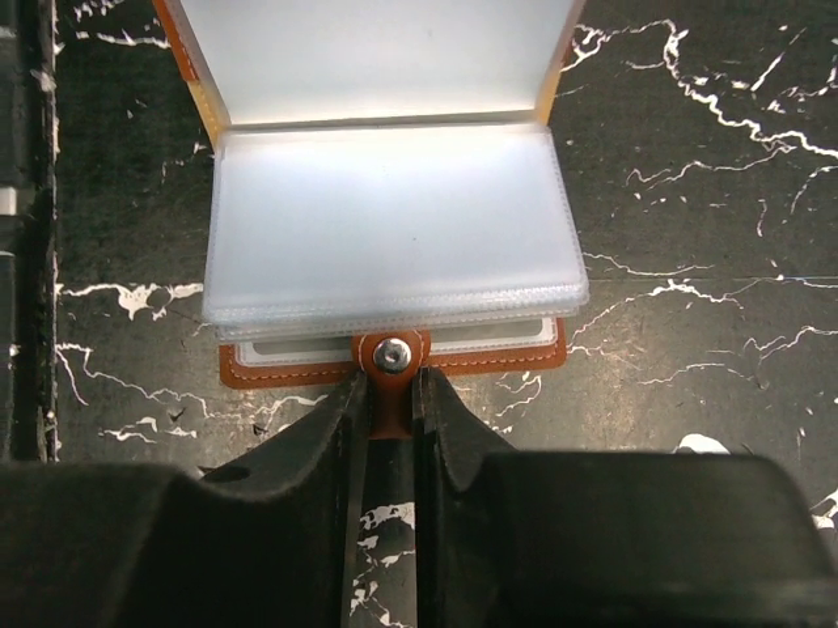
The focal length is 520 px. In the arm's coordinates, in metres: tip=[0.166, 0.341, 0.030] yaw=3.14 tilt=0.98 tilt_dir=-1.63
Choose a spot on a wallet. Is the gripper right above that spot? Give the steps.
Wallet: at (390, 199)
Going straight down, the gripper lands at: (391, 376)
Gap right in the picture ≈ -0.001 m
Gap up in the picture ≈ 0.046 m
Picture right, in the arm's axes = (cos(yaw), sin(yaw)) = (cos(3.14), sin(3.14)) = (-1.000, 0.002)
Picture up, in the arm's axes = (-sin(yaw), cos(yaw)) = (-0.002, -1.000)
Move = gap right × picture right + gap up × picture up = -0.001 × (-1.000, 0.002) + 0.046 × (-0.002, -1.000) = (0.001, -0.046) m
New position = tip + move = (0.166, 0.341) + (0.001, -0.046) = (0.167, 0.295) m
Distance to move = √(0.001² + (-0.046)²) = 0.046 m
Lined up (within 0.02 m)? 0.046 ≥ 0.02, so no
